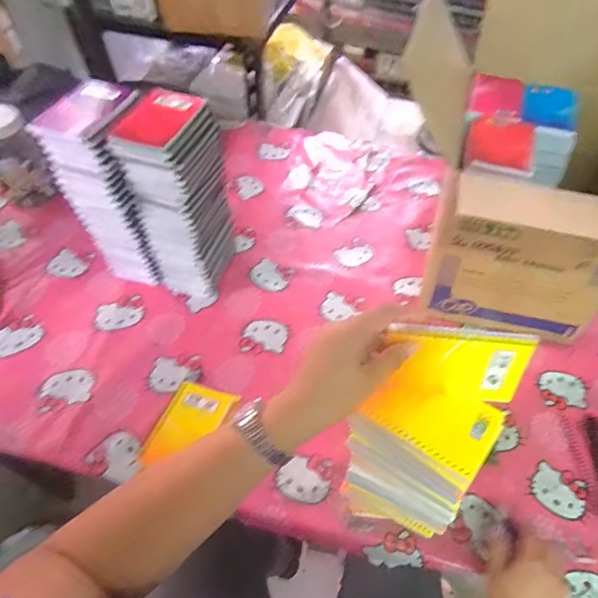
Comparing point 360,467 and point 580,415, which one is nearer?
point 360,467

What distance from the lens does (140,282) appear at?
0.849 metres

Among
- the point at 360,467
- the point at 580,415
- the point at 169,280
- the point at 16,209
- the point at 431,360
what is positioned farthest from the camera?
the point at 16,209

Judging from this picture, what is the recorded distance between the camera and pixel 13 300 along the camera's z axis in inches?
32.91

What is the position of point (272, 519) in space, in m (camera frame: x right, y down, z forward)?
(-0.035, 0.304, 0.583)

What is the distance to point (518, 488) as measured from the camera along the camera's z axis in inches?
22.68

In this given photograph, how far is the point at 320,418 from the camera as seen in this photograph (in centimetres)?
35.7

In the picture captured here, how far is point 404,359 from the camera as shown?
377 millimetres

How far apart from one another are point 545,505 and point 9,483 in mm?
1133

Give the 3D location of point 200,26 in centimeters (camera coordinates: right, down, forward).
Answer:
(-21.1, -60.6, 112.2)

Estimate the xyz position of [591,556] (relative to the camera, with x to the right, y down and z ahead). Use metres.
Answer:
(0.389, 0.343, 0.505)

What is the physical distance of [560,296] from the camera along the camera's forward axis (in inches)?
25.53

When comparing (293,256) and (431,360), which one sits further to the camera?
(293,256)

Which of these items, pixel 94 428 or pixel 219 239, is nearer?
pixel 94 428

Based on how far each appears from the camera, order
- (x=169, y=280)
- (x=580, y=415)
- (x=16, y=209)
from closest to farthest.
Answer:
(x=580, y=415) < (x=169, y=280) < (x=16, y=209)

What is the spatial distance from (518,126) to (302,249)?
436 millimetres

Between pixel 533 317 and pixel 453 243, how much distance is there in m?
0.207

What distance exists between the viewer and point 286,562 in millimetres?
904

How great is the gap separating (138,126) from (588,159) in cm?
73.5

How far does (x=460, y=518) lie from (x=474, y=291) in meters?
0.357

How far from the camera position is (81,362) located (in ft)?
2.470

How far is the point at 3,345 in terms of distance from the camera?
0.761 meters

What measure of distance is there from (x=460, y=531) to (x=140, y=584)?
0.409m
